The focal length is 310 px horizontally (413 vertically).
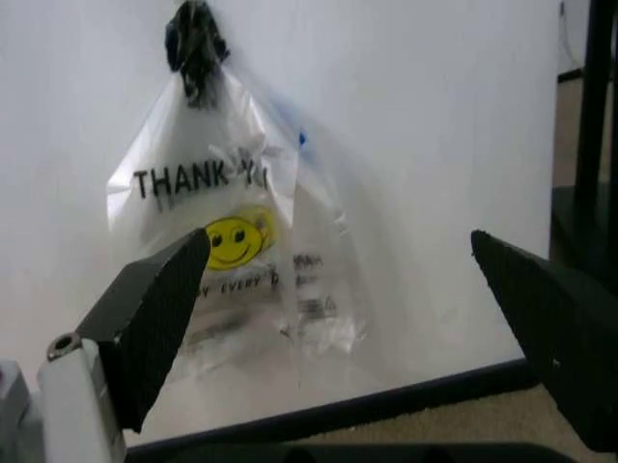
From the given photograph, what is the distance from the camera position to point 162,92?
1.501 ft

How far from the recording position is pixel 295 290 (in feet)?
1.664

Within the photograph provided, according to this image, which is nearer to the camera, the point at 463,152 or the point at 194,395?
the point at 463,152

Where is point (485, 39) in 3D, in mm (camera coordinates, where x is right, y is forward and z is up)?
(257, 441, 209)

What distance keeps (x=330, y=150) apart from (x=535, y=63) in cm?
31.0

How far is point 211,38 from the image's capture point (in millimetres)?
423

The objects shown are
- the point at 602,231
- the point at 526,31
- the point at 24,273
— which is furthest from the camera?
the point at 602,231

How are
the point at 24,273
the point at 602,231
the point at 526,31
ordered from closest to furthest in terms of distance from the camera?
the point at 526,31
the point at 24,273
the point at 602,231

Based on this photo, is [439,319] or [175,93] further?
[439,319]

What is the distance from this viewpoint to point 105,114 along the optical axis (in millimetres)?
478

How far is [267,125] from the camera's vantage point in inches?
16.83

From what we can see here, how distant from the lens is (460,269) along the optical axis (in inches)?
21.29

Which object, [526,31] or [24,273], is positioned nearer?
[526,31]

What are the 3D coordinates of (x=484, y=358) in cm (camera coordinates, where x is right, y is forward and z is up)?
(34.2, 59.3, -17.7)

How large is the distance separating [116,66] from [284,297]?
1.198 ft

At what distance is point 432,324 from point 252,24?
481 millimetres

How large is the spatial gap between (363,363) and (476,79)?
0.408 meters

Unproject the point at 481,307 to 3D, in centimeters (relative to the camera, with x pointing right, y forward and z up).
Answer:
(31.8, 56.1, -9.8)

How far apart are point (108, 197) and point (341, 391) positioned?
18.72 inches

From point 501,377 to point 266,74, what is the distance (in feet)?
1.965

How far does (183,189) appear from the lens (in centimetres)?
46.6

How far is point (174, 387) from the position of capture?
2.030 ft

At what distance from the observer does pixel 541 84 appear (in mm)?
457
